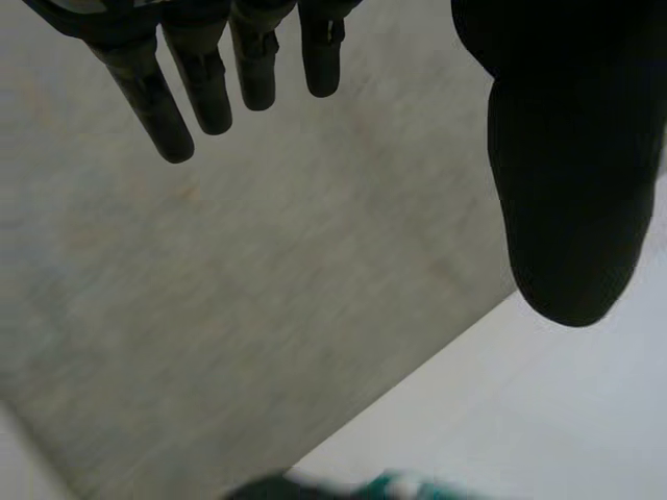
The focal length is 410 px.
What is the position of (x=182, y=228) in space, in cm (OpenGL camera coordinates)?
(-20.5, 3.4, -55.3)

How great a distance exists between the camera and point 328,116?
0.617m

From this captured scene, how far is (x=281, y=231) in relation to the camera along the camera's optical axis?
0.590 m

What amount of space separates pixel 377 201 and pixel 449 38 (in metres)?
0.311

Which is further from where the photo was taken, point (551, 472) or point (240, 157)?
point (240, 157)

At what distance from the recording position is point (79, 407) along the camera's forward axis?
511 millimetres

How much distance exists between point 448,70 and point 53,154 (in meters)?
0.597

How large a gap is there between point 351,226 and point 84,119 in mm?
386

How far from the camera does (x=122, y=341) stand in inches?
20.74

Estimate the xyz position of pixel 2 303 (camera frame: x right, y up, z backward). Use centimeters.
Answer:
(-40.4, -6.1, -49.3)

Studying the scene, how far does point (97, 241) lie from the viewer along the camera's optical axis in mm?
523

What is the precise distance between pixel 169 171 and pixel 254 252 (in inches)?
6.24

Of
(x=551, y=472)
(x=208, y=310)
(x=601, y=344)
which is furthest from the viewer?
(x=208, y=310)

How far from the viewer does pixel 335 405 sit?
1.973ft

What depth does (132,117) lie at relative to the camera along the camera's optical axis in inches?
21.22

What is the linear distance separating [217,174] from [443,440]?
1.438ft

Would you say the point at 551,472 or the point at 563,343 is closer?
the point at 551,472

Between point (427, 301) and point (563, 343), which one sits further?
point (427, 301)

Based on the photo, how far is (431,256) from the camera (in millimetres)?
655

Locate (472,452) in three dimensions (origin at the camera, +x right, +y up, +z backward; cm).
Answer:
(13.5, -19.4, -39.6)

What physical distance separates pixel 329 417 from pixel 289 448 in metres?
0.071

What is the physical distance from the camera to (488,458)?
377 mm

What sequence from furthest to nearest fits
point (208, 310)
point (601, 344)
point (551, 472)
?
point (208, 310), point (601, 344), point (551, 472)
